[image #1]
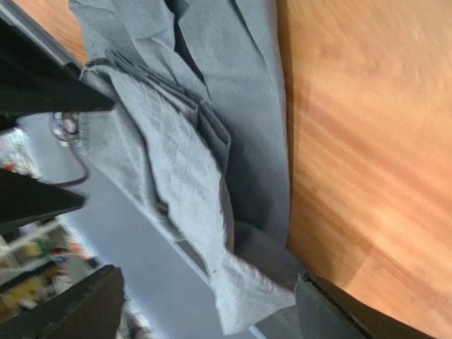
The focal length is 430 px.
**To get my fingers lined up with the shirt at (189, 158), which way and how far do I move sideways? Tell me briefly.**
15 mm to the left, more or less.

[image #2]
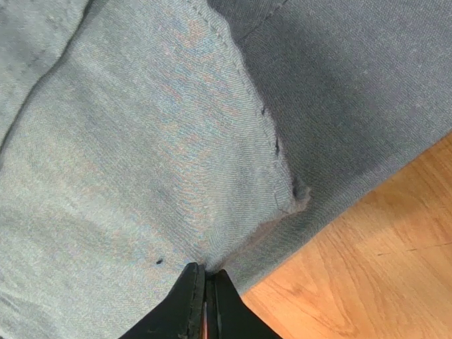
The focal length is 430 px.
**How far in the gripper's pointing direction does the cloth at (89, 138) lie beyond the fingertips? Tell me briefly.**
47 mm.

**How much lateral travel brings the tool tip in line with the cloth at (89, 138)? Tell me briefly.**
Around 45 mm to the left.

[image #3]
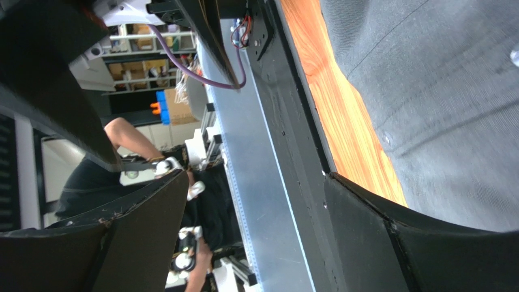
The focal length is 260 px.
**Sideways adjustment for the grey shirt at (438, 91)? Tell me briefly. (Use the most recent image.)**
101 mm to the right or so.

